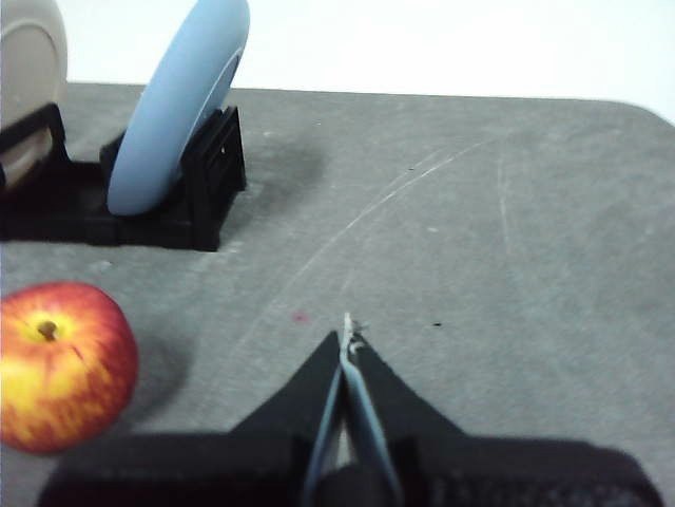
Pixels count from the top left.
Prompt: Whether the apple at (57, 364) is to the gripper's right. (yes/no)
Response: no

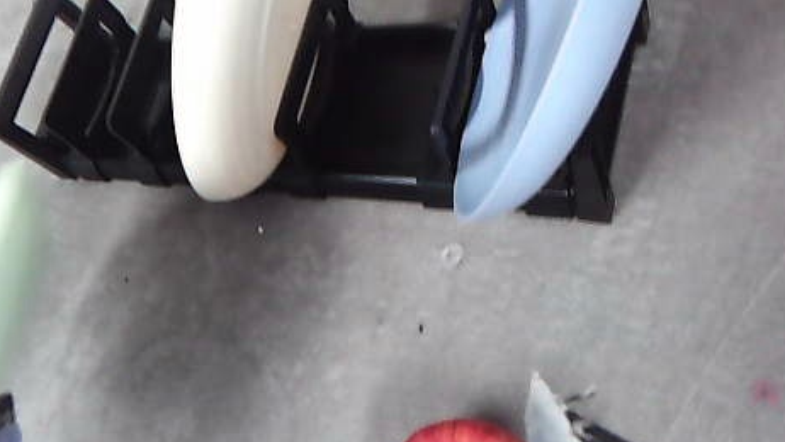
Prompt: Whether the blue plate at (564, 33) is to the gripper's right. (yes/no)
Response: yes

